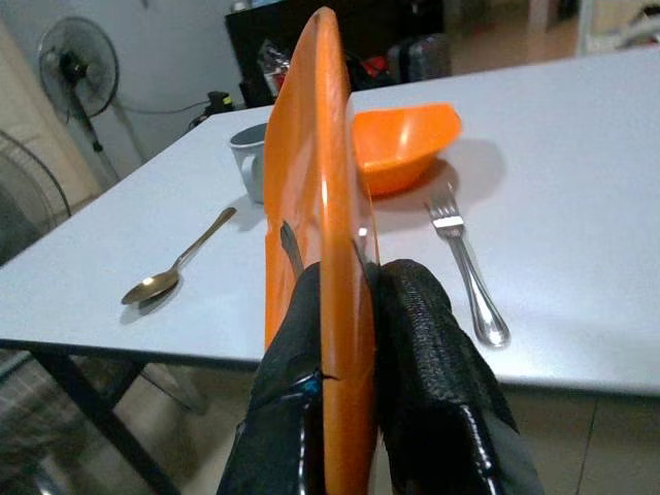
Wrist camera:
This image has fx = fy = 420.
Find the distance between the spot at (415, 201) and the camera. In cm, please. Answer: Roughly 42.6 centimeters from the viewpoint.
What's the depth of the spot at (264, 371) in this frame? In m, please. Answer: 0.065 meters, roughly.
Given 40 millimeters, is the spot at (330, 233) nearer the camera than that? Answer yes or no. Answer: no
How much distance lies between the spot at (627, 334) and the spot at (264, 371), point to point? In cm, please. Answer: Straight line: 25.8 centimeters.
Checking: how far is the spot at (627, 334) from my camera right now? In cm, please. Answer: About 24.2 centimeters.
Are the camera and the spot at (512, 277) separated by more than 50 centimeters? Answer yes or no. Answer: no
